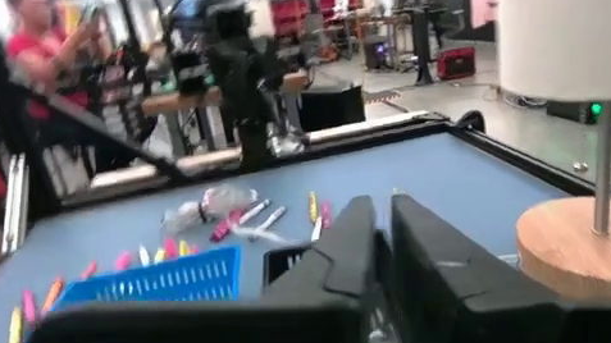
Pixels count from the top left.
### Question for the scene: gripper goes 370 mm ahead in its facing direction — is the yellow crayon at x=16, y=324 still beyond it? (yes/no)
no

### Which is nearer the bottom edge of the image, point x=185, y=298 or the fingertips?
point x=185, y=298

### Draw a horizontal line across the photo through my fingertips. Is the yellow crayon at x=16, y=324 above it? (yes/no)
no

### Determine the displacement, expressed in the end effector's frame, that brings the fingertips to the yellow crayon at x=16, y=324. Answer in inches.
12.3 in left; 9.1 in down; 8.2 in forward

